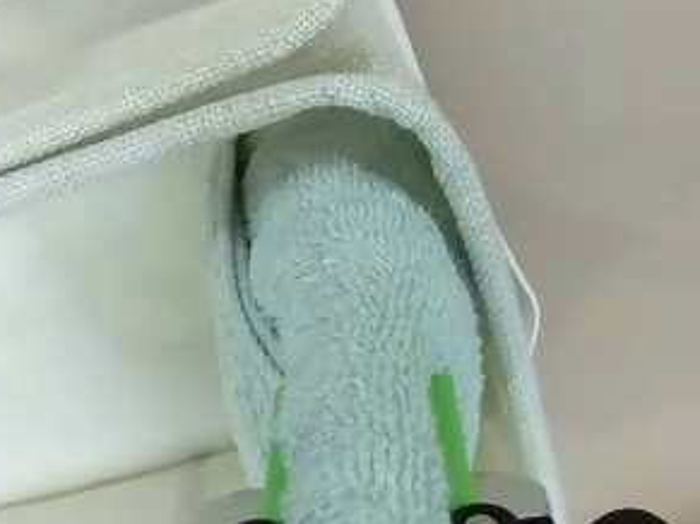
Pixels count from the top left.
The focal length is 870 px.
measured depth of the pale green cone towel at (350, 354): 137mm
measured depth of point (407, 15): 302mm
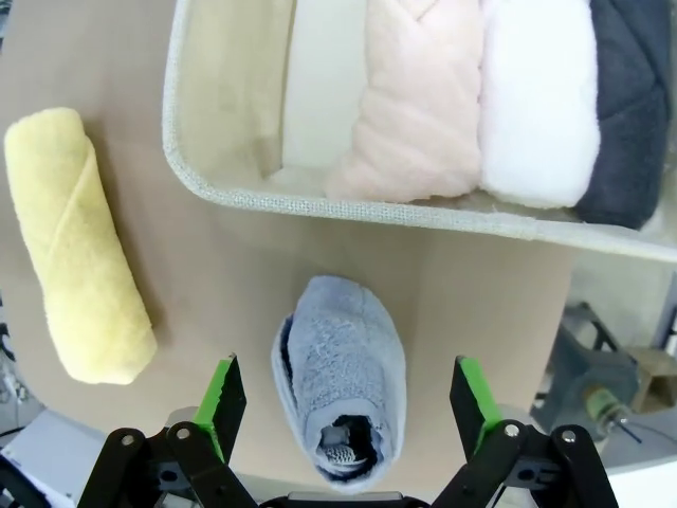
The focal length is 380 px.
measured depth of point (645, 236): 184mm
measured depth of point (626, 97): 169mm
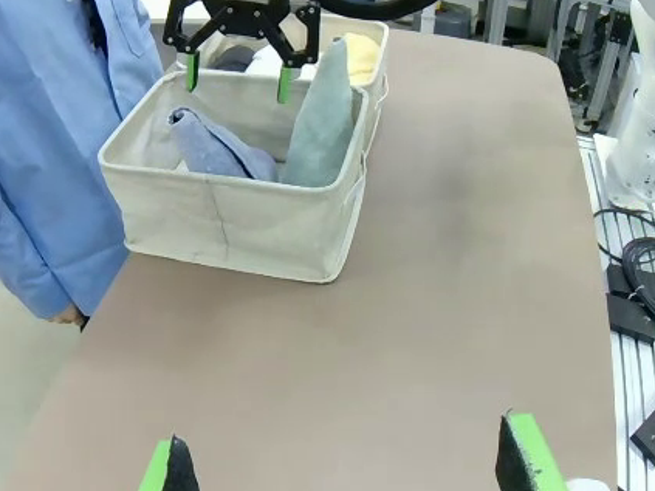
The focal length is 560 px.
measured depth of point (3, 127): 643mm
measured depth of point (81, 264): 827mm
